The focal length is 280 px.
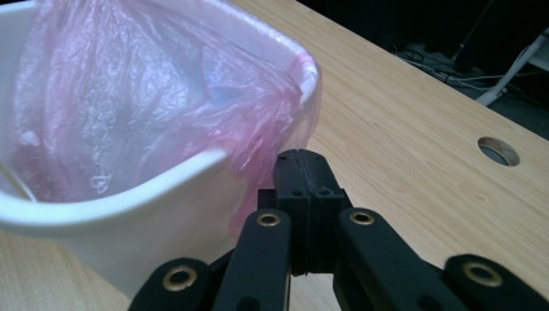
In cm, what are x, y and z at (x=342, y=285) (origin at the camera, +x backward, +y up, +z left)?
(-7.3, -3.4, -1.8)

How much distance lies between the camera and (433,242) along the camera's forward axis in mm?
252

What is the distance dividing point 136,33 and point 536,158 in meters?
0.453

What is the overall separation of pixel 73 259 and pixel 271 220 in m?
0.205

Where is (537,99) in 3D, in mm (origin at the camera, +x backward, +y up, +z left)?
(-1696, 340, -1600)

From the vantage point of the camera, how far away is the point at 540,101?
5.550 feet

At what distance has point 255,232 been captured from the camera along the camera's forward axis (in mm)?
65

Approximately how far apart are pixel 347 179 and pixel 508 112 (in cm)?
187.0

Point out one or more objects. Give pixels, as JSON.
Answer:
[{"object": "bin", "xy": [128, 214]}, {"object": "bag", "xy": [162, 110]}]

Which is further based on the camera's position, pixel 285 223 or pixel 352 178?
pixel 352 178

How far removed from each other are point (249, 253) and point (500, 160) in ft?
1.305

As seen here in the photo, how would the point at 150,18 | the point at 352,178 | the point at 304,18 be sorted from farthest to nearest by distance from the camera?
the point at 304,18
the point at 352,178
the point at 150,18

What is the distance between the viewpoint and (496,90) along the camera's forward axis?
1628 millimetres

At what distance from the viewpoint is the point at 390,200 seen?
0.910ft

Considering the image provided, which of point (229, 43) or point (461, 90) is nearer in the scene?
point (229, 43)

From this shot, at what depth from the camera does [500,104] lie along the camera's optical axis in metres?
1.663

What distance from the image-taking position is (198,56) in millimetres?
149

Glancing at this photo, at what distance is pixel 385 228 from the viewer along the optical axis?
6.6 cm
